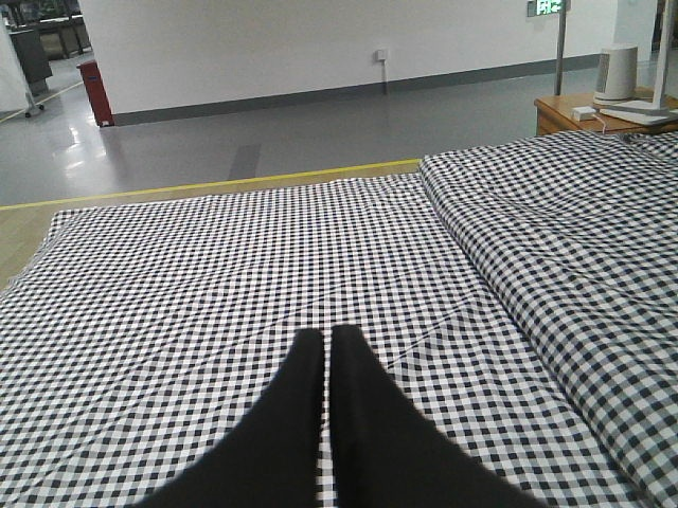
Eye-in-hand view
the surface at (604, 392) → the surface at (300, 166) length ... 2.77 m
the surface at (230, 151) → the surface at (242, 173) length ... 0.52 m
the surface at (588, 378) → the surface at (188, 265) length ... 0.82 m
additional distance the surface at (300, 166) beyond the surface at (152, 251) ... 2.02 m
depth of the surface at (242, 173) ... 3.31 m
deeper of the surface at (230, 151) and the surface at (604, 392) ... the surface at (230, 151)
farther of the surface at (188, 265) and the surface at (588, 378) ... the surface at (188, 265)
